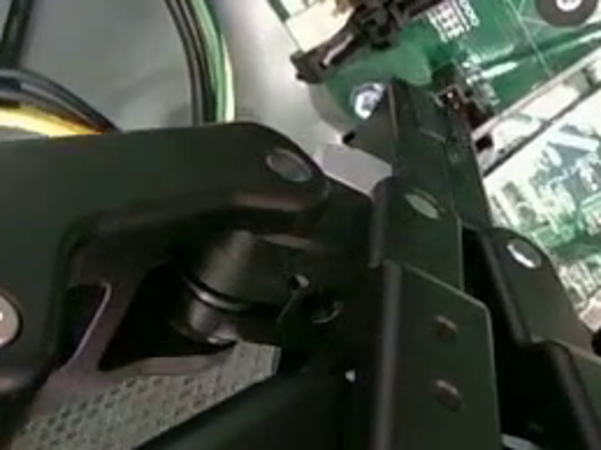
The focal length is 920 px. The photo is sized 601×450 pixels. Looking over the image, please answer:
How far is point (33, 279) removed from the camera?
0.080 meters

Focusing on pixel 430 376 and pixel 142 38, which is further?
pixel 142 38

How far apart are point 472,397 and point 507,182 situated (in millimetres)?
113

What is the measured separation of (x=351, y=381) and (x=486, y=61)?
10.7 cm

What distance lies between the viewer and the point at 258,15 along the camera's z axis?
187 millimetres

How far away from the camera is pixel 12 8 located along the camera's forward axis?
19.1cm

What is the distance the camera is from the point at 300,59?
0.558 feet

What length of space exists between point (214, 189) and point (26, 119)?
53 mm

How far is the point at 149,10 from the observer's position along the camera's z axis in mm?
192

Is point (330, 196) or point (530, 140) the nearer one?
point (330, 196)

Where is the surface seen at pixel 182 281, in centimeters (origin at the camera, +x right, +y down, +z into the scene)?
(-1.4, 0.7, 11.2)

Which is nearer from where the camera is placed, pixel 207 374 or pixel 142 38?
pixel 207 374

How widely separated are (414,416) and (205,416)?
18 millimetres

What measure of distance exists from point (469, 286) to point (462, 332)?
1.04 inches

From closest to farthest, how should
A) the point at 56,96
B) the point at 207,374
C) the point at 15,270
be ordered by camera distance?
1. the point at 15,270
2. the point at 207,374
3. the point at 56,96

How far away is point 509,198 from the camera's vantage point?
0.195 meters

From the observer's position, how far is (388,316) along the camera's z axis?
92 millimetres

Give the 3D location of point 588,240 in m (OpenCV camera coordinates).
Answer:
(0.063, 0.003, 0.198)

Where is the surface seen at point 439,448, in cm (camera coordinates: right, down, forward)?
(1.2, 1.9, 7.7)

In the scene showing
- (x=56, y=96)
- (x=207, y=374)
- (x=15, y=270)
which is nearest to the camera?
(x=15, y=270)

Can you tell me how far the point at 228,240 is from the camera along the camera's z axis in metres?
0.108

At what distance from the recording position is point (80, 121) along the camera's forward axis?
0.154 meters
